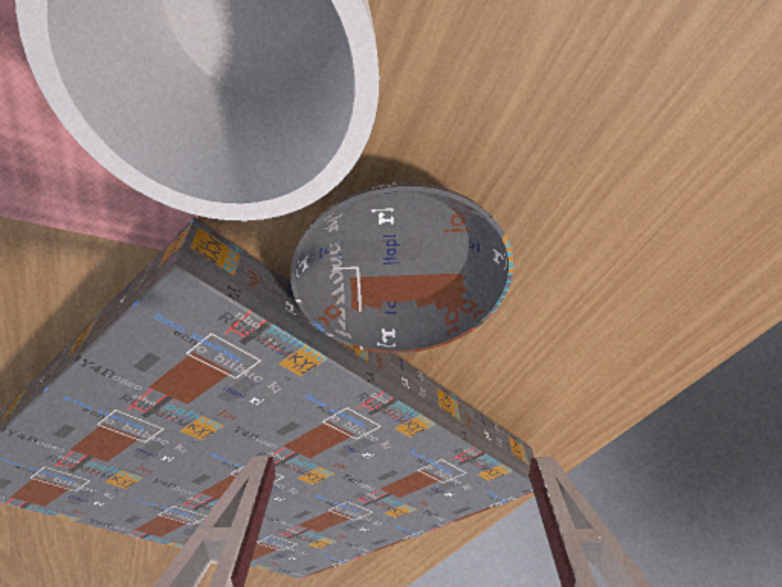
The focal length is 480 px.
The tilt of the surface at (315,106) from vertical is 7°.
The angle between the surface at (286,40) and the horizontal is 0°.
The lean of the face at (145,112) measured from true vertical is 3°.
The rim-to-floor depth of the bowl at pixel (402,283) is 1.8 cm.
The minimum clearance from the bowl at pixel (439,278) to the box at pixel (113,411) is 0.4 cm.
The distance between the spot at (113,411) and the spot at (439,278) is 15.6 cm.
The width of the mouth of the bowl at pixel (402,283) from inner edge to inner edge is 7.9 cm.
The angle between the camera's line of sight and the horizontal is 46°.
